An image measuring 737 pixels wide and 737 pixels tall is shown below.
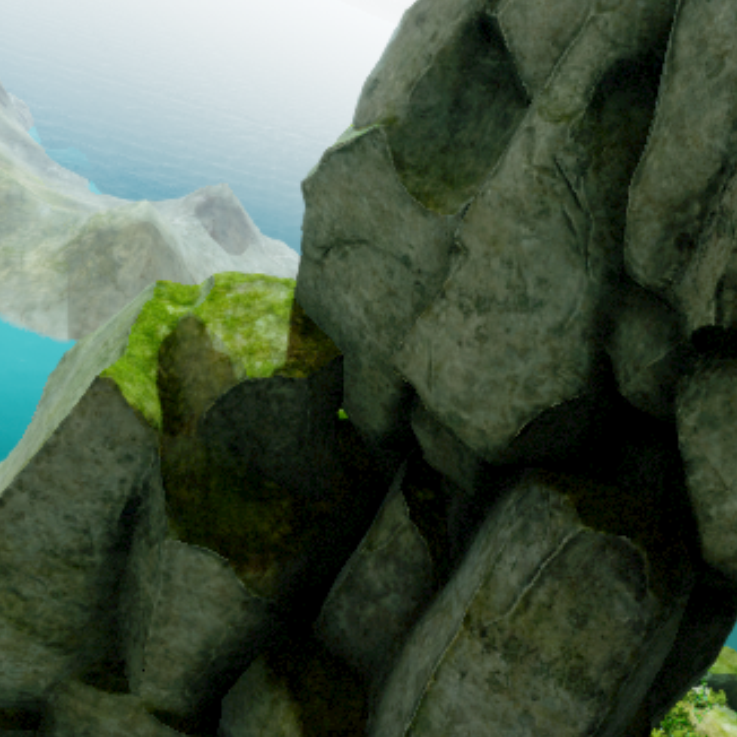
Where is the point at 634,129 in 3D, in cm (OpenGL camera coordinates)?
(236, 209, -626)

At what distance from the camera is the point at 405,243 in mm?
7947

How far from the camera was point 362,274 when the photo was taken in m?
8.79

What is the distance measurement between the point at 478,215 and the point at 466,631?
4.32 meters

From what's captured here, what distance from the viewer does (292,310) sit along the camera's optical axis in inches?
393

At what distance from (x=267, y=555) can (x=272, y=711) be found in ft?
6.86

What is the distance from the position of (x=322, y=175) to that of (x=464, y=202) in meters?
2.01

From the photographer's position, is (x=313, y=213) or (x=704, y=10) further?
(x=313, y=213)

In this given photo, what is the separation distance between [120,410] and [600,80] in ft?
20.4

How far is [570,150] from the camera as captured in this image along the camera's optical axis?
6.32 m

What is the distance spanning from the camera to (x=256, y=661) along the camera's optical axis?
9.65 metres

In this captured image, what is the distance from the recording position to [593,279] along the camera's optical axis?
6546 mm

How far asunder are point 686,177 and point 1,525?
8.52 metres

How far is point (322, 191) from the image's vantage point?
8641 millimetres

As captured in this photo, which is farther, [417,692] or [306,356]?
[306,356]

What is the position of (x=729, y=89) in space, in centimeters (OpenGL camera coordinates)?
(267, 205, -516)

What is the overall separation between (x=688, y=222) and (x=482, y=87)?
2766 millimetres

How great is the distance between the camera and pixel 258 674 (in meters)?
9.56

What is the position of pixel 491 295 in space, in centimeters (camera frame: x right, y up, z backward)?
(125, 72, -710)

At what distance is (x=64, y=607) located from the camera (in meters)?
9.62

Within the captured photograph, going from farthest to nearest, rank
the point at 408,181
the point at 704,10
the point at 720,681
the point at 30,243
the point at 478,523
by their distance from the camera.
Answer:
the point at 30,243
the point at 720,681
the point at 478,523
the point at 408,181
the point at 704,10

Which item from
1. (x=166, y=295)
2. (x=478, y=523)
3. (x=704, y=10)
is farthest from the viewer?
(x=166, y=295)

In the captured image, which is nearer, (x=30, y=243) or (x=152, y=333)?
(x=152, y=333)
